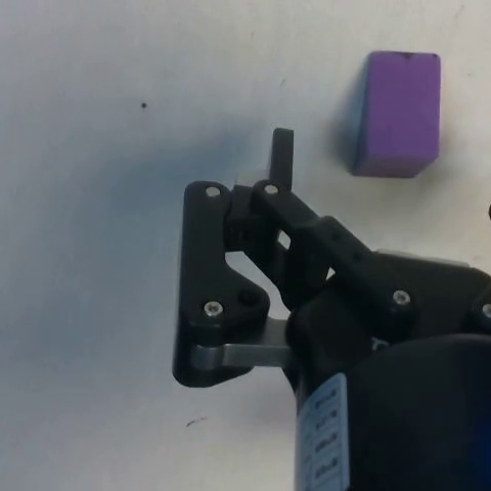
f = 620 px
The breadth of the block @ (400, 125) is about 0.030 m.
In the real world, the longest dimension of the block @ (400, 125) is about 0.053 m.
